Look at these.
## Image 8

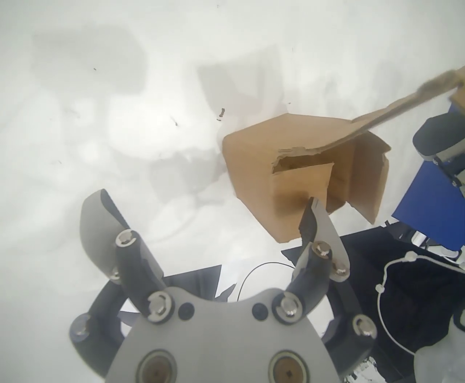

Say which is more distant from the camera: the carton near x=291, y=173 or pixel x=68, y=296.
Pixel x=68, y=296

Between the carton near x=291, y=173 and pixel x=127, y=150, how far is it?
135 millimetres

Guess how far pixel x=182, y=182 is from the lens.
180 millimetres

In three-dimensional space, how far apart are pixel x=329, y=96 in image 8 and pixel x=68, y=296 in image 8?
390 millimetres

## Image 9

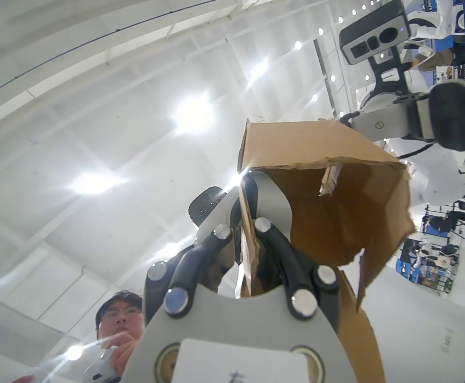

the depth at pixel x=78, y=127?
3091 millimetres

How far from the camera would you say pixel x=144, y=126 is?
3561 millimetres

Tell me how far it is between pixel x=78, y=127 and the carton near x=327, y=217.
4368 millimetres

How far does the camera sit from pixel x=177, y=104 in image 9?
3741 millimetres

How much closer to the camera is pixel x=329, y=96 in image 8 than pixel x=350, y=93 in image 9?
5397 millimetres

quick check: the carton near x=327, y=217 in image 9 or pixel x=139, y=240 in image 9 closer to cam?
The carton near x=327, y=217 in image 9

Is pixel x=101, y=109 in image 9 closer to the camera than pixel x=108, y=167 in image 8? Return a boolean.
False

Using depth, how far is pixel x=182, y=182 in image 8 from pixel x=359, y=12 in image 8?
266 millimetres

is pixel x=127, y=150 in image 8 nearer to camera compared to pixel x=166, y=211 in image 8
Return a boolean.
True

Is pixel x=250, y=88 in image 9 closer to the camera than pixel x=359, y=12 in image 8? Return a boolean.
False

